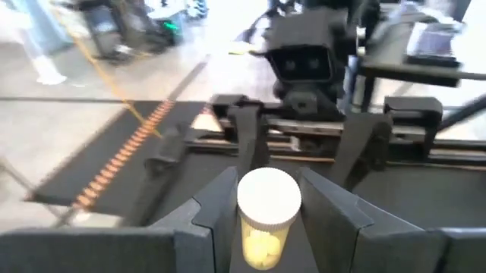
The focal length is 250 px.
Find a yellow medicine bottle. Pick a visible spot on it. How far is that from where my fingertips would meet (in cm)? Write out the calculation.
Where the fingertips would meet: pixel (267, 182), depth ≈ 11.0 cm
Yellow medicine bottle: pixel (269, 190), depth ≈ 10.0 cm
Forward = object depth − fingertip depth = 10.0 − 11.0 = -1.0 cm
Right of the fingertips ≈ 0.0 cm
Down from the fingertips ≈ 0.2 cm
Total distance = √(forward² + right² + down²) = √((-1.0)² + 0.0² + 0.2²) = 1.0 cm
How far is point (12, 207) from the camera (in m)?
1.65
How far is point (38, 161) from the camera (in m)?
2.03
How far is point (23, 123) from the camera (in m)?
2.57
